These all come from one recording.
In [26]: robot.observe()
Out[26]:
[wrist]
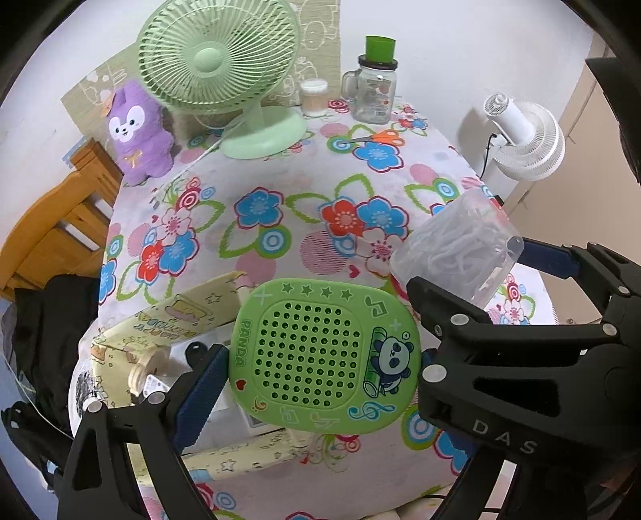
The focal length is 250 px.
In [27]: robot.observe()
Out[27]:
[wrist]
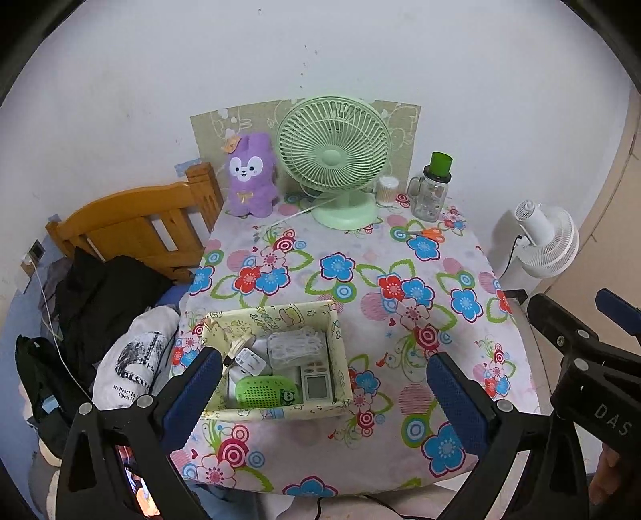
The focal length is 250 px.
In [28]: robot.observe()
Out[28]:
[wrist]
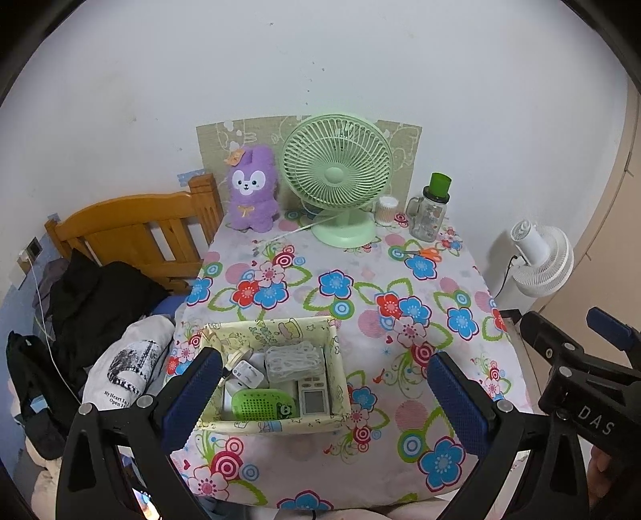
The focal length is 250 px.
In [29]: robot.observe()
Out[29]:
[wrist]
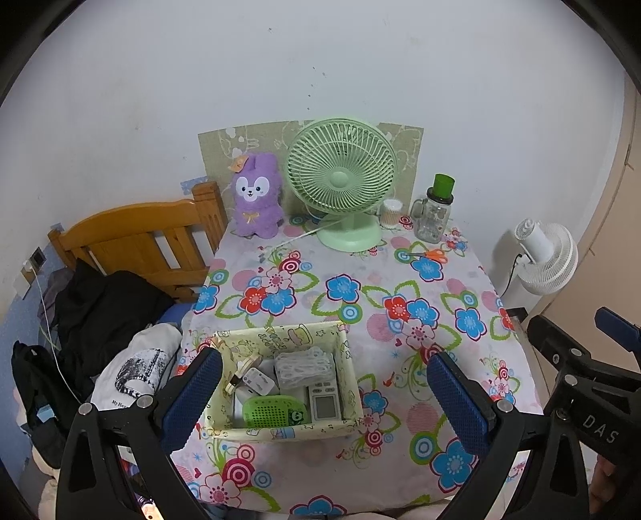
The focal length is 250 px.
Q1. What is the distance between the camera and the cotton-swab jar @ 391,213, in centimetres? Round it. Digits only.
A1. 64

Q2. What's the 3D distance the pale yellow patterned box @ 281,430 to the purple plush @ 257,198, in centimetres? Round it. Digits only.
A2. 51

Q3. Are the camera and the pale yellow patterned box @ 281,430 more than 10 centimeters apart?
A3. yes

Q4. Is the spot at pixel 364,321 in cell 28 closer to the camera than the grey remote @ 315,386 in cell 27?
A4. no

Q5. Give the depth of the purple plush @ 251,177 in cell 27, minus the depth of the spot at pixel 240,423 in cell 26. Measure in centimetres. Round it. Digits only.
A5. 33

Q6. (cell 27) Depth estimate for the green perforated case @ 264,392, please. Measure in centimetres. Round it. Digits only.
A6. 32

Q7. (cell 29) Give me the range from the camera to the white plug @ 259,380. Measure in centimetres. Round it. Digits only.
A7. 32

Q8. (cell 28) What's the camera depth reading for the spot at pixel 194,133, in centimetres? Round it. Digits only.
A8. 51

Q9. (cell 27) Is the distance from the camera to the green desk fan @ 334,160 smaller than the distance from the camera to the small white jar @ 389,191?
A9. yes

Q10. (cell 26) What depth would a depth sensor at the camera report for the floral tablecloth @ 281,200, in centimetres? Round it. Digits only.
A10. 34

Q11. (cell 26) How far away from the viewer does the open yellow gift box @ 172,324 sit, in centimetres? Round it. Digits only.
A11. 21

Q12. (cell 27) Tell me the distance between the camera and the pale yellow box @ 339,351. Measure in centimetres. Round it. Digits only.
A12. 31

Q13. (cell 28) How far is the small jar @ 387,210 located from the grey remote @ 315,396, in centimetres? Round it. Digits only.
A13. 50

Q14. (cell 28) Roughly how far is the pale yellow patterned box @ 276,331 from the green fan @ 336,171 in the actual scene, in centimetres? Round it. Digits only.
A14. 29

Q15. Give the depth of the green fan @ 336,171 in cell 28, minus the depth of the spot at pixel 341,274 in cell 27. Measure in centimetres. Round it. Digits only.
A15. -10

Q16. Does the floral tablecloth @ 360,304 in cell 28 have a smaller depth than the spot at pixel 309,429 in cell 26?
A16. no

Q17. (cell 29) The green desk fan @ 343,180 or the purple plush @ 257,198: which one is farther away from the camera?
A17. purple plush

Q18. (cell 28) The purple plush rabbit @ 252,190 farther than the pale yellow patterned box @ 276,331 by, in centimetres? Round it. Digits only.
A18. 21

